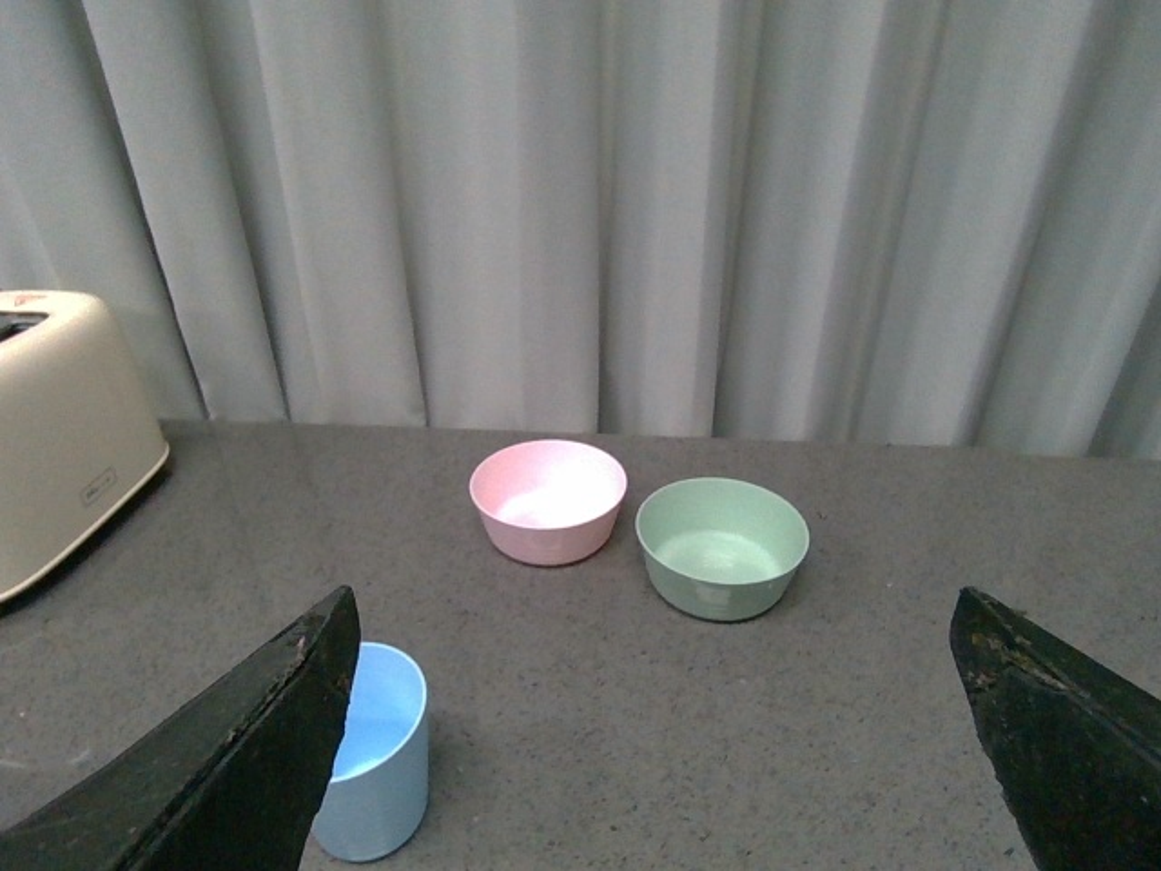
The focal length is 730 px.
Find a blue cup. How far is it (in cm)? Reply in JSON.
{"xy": [372, 808], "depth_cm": 32.1}
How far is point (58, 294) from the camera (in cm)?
57.7
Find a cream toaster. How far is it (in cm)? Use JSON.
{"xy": [82, 443], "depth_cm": 54.1}
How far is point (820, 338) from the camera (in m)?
0.658
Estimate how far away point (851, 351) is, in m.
0.692
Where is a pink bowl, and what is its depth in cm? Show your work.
Position in the image: (546, 494)
Endpoints: (474, 502), (621, 502)
Apparent size = 621 - 474 = 147 px
Real size: about 11.4 cm
Distance from the camera = focal length * real size / apparent size = 730 * 11.4 / 147 = 56.6 cm
